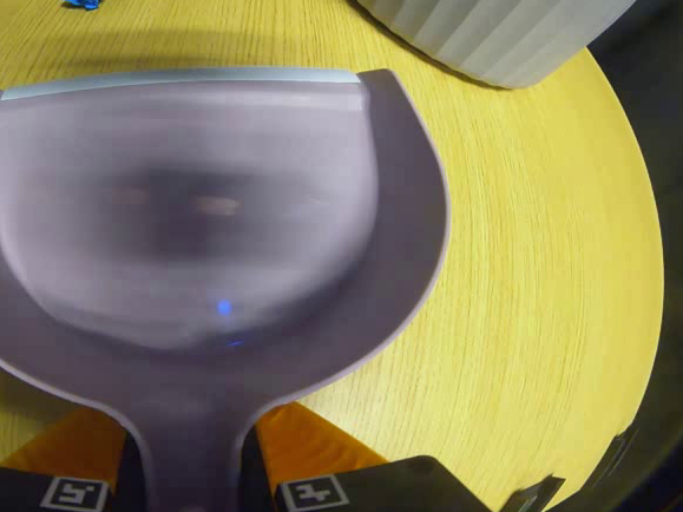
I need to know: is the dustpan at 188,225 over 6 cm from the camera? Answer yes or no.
Yes.
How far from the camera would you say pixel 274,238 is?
~15.1 cm.
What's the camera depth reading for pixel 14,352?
~8.5 cm.
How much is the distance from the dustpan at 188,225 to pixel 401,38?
~19.4 cm.
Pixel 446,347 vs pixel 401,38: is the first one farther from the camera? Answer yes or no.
No.
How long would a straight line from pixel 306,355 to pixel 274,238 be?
~5.4 cm.
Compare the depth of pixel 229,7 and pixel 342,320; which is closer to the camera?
Pixel 342,320.
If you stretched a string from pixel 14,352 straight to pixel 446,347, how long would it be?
~17.8 cm.
